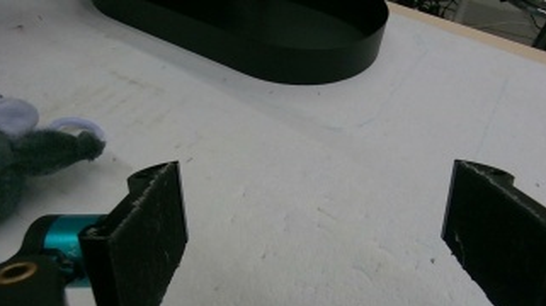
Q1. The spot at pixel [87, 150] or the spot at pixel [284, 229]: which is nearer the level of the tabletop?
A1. It's the spot at pixel [284, 229].

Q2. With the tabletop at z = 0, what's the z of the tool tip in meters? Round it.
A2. The drop is 0.07 m.

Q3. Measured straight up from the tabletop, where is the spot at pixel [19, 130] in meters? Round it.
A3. Its height is 0.04 m.

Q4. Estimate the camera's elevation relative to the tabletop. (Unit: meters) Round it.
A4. The camera is at 0.16 m.

